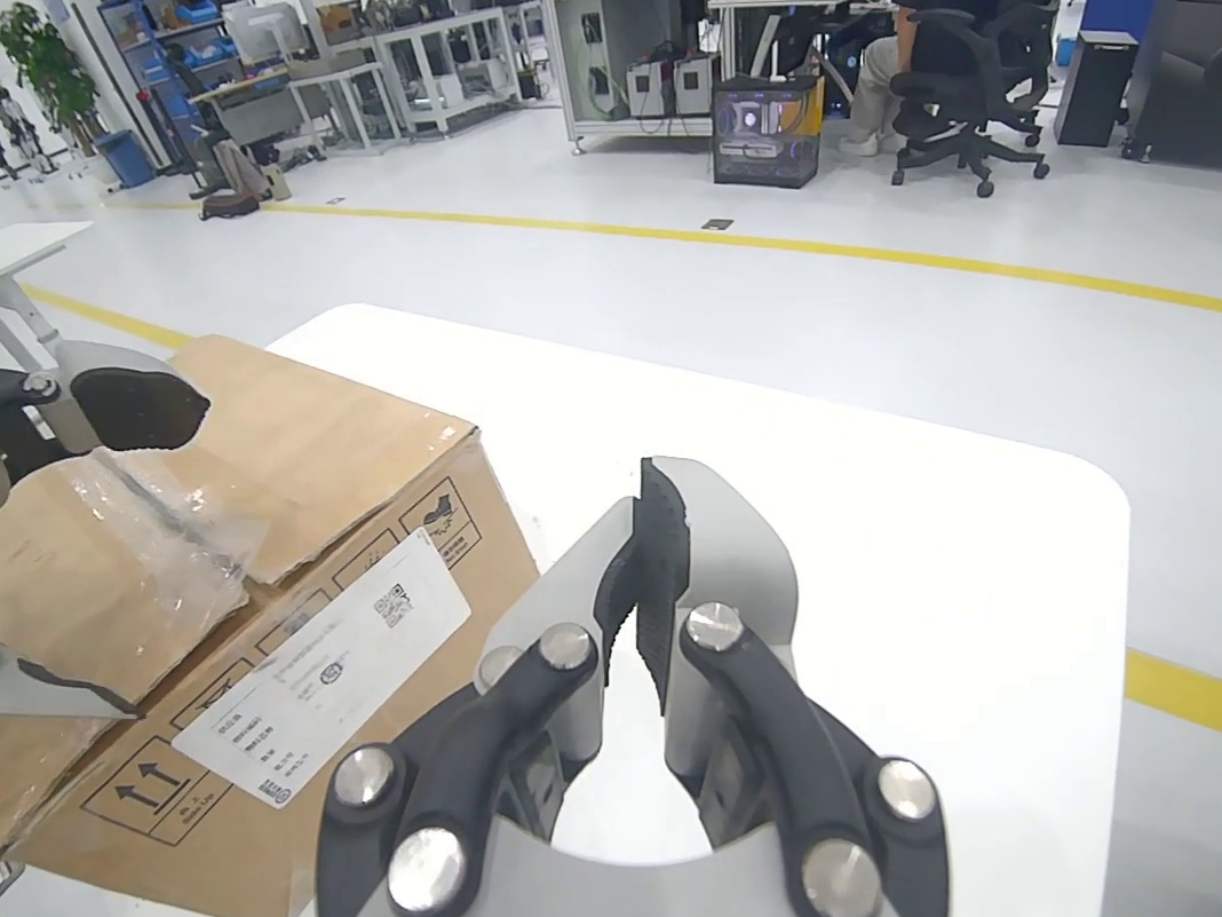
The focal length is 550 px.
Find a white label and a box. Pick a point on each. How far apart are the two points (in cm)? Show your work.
White label: at (272, 729), depth ≈ 24.3 cm
Box: at (349, 473), depth ≈ 26.9 cm
Gap across the image ≈ 12.0 cm
Depth gap = 26.9 - 24.3 = 2.6 cm
Total distance = sqrt(gap across the image^2 + depth gap^2) = sqrt(12.0^2 + 2.6^2) = 12.3 cm
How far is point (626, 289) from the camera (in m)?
2.076
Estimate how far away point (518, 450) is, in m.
0.528
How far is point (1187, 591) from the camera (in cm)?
96.6
